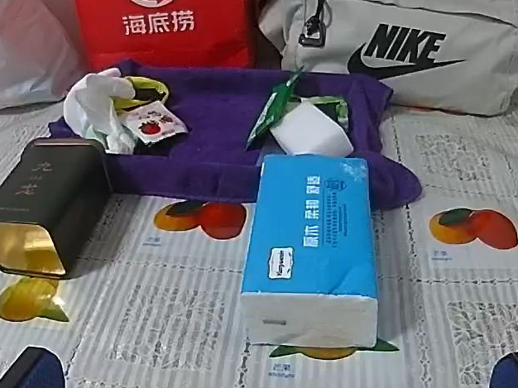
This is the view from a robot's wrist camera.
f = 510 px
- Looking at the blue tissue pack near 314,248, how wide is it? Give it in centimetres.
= 8.6
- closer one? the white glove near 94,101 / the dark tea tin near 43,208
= dark tea tin
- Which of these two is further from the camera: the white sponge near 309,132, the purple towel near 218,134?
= purple towel
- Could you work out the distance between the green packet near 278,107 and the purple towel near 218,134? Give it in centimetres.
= 7.7
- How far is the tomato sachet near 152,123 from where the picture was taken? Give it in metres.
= 0.542
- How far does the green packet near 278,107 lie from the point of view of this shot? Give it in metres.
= 0.536
